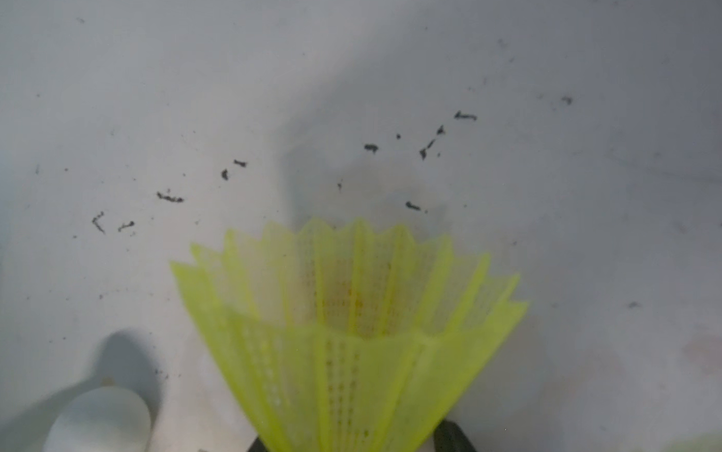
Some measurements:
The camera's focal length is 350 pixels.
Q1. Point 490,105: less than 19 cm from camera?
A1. Yes.

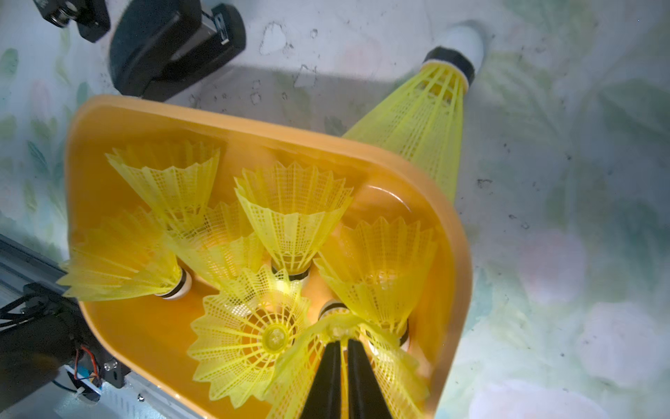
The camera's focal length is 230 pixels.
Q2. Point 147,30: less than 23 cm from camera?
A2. Yes.

